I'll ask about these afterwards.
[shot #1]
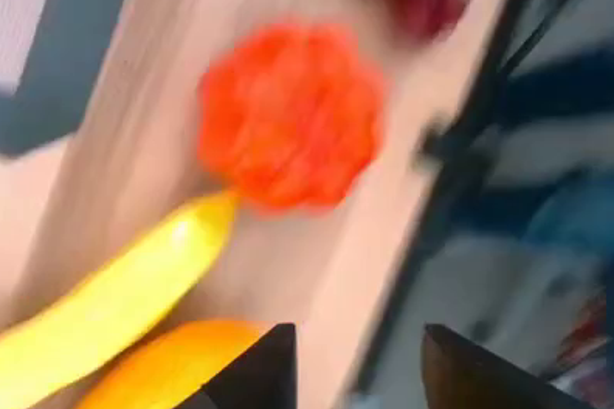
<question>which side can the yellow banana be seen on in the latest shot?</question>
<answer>Left.</answer>
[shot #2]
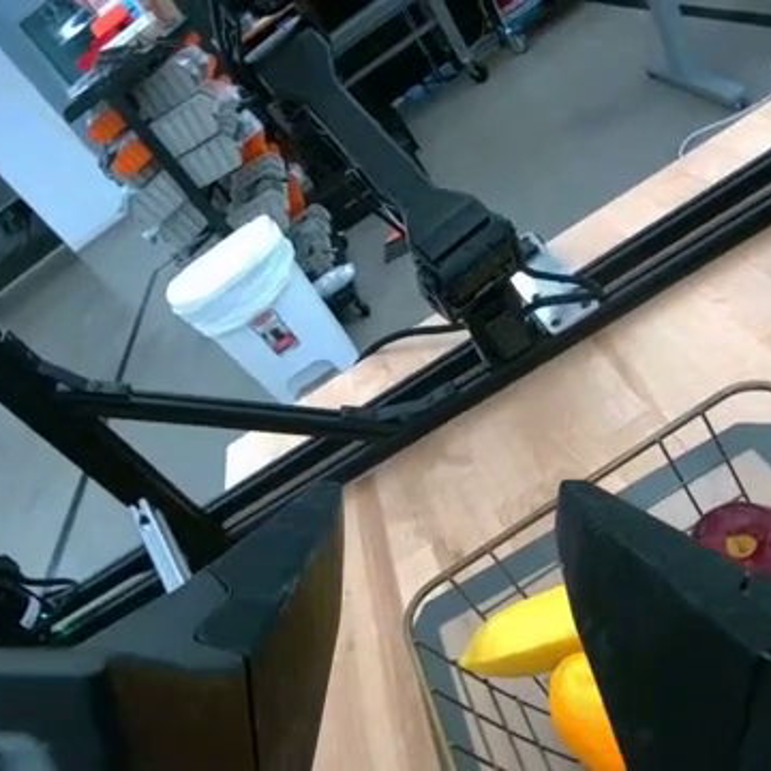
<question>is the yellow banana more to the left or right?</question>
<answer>Right.</answer>
